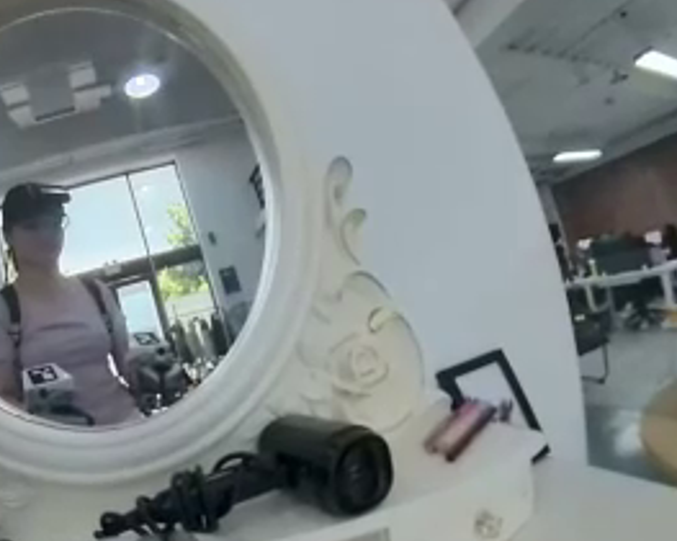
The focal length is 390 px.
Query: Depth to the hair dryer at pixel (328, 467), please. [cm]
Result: 27.2 centimetres
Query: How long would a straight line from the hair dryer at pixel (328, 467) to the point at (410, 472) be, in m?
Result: 0.111 metres
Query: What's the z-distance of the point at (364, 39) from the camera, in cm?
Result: 57.8 centimetres
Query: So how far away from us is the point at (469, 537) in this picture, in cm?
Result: 31.4 centimetres
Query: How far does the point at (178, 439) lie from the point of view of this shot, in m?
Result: 0.329 metres
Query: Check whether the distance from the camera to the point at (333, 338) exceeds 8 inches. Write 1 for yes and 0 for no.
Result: 1
